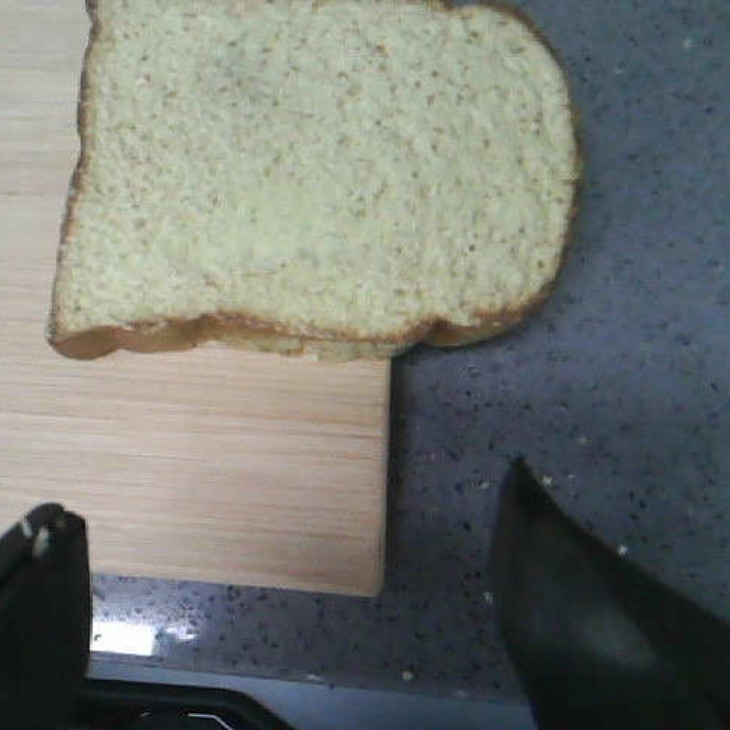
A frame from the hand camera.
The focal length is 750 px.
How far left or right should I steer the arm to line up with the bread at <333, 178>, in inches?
0.5 inches to the right
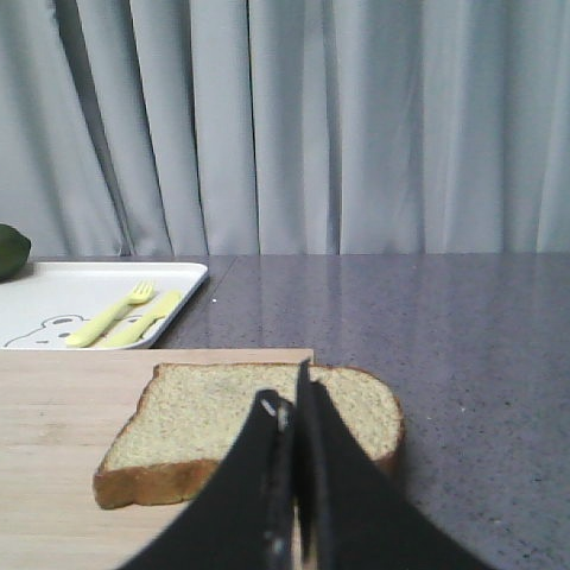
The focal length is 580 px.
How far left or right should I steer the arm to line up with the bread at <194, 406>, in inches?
2.0 inches to the left
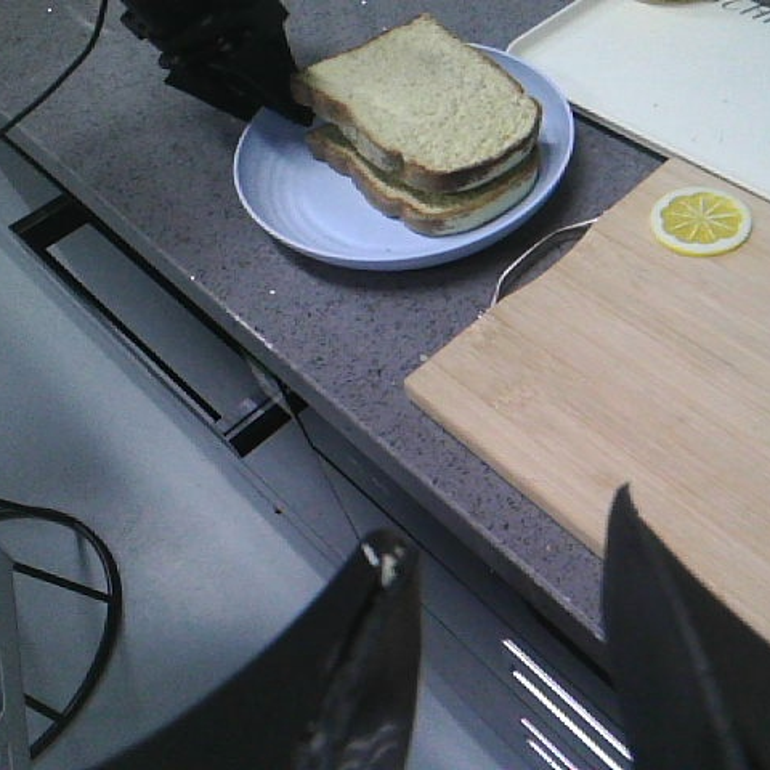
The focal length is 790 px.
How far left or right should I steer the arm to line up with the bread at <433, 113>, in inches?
1.6 inches to the left
